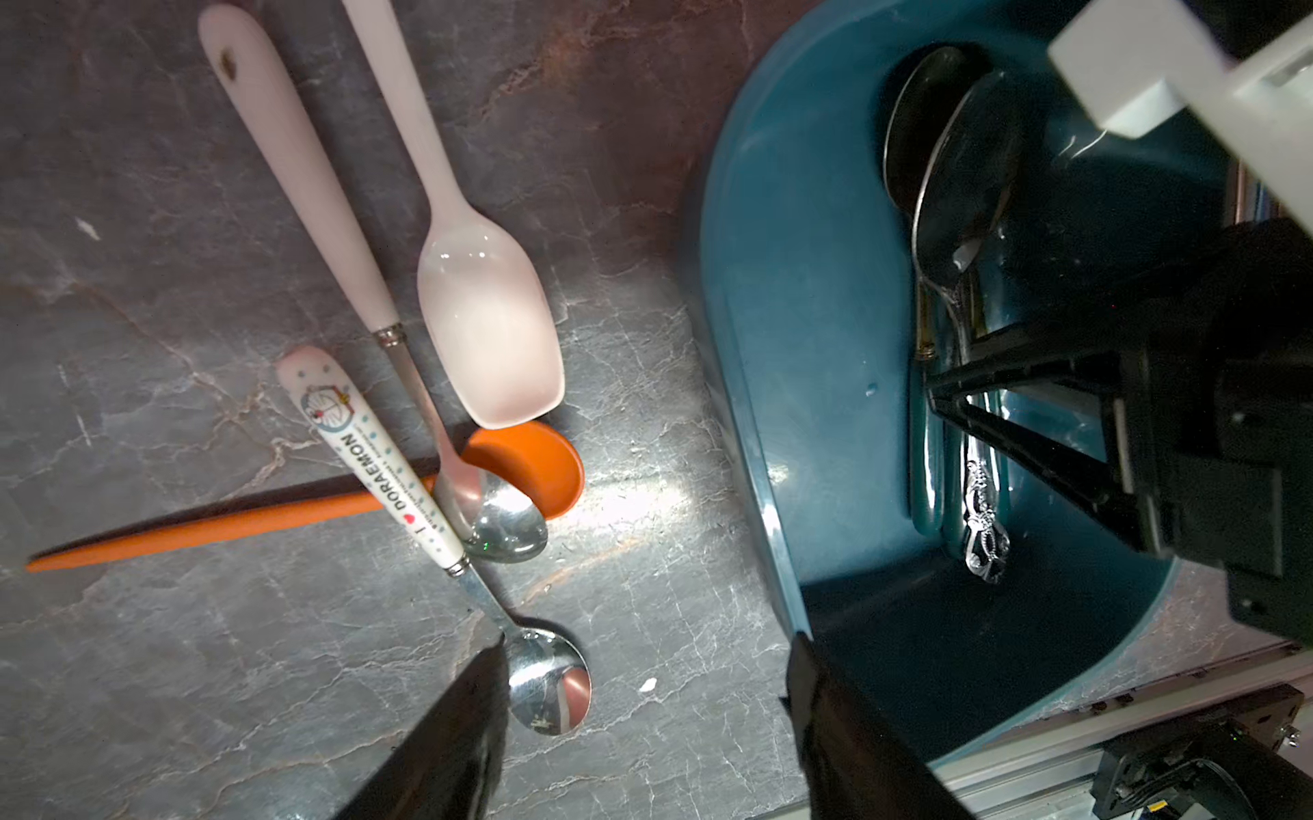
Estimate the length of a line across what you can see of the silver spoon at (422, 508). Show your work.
Actual size ≈ 17.0 cm
Endpoints: (309, 347), (576, 726)
Size in the image = sqrt((576 - 309)^2 + (726 - 347)^2) = 464 px
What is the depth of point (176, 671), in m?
0.17
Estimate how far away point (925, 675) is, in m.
0.21
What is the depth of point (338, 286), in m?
0.14
